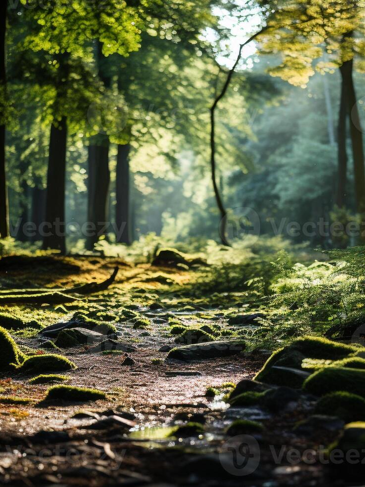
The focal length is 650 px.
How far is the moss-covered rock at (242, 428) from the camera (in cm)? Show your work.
Endpoints: (225, 431), (264, 428)
Physical size ≈ 26.8 cm
Apparent size = √((264 − 225)² + (431 − 428)²) = 39 px
Distance from the camera = focal length × physical size ÷ apparent size = 650 × 26.8 ÷ 39 = 446.7 cm
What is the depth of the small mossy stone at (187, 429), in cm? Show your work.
Endpoints: (170, 434), (204, 430)
Physical size ≈ 23.6 cm
Apparent size = √((204 − 170)² + (434 − 430)²) = 34 px
Distance from the camera = focal length × physical size ÷ apparent size = 650 × 23.6 ÷ 34 = 451.2 cm
